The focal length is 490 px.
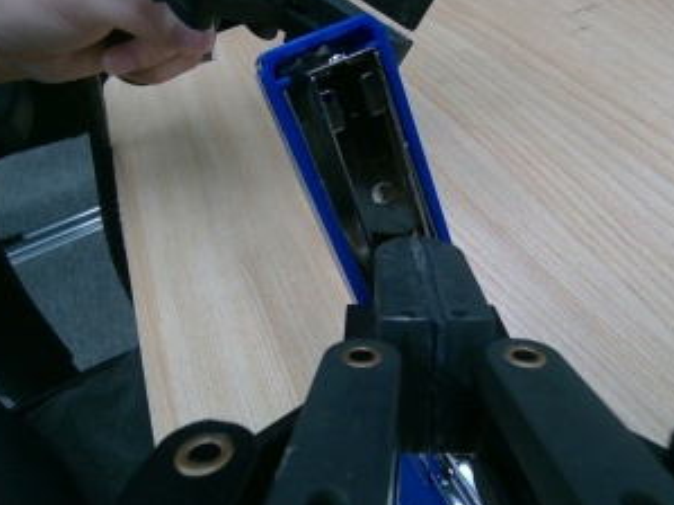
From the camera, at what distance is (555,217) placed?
206 mm

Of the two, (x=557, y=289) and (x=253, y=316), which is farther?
(x=253, y=316)

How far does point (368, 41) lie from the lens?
95mm

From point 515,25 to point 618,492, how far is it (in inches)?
12.98

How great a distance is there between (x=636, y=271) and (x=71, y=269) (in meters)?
1.25

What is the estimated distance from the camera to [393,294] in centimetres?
8.2

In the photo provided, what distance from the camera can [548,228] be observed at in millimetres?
203

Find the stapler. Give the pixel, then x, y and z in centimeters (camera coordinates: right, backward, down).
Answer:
(366, 145), at (0.6, -9.9, -2.2)

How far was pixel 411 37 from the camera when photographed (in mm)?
326

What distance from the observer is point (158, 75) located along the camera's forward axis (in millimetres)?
231

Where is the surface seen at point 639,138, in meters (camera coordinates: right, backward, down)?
(0.147, -0.225, -0.055)

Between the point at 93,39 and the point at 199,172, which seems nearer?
the point at 93,39

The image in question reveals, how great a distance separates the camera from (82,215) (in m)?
1.31

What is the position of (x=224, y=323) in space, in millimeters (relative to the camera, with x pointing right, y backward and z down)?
(-46, -208, 30)

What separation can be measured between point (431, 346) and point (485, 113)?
0.709ft

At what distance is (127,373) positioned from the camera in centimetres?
32.8

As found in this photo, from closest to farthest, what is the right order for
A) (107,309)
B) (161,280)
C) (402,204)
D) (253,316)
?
(402,204)
(253,316)
(161,280)
(107,309)
